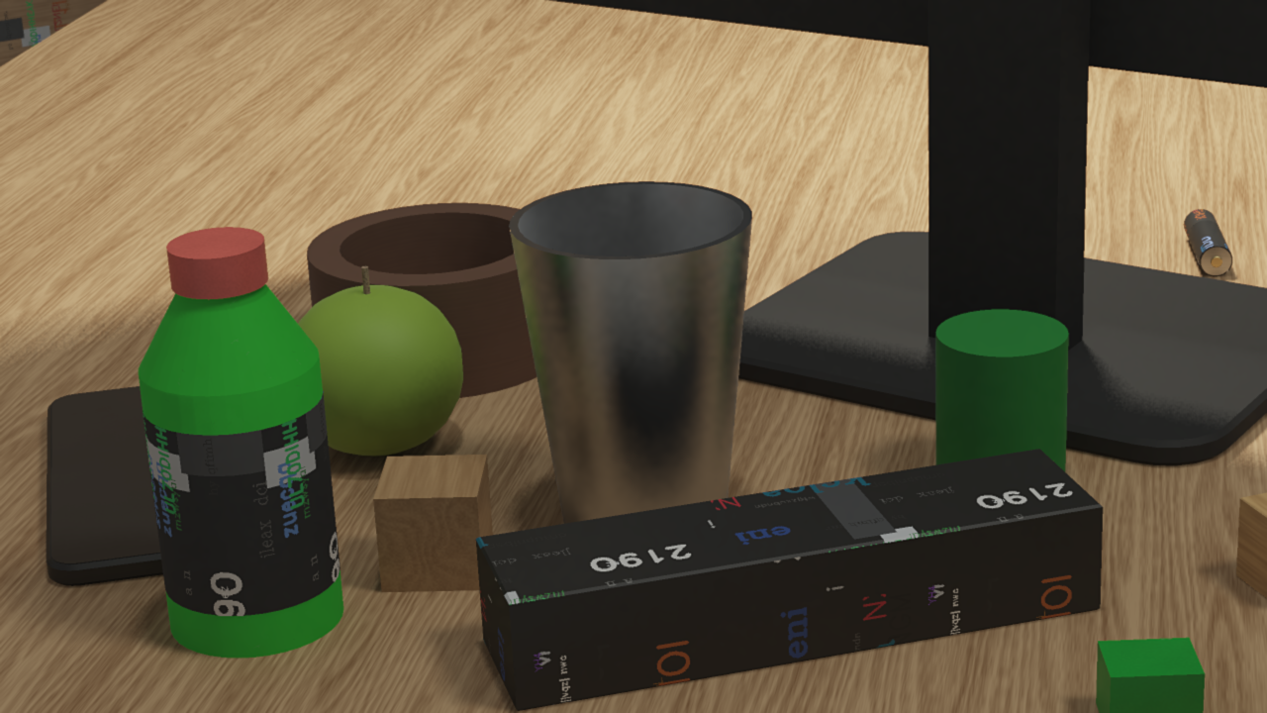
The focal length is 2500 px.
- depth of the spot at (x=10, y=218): 48.2 in.
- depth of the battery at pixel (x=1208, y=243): 42.2 in.
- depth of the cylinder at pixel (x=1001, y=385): 33.7 in.
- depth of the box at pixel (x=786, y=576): 29.9 in.
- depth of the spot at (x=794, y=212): 46.4 in.
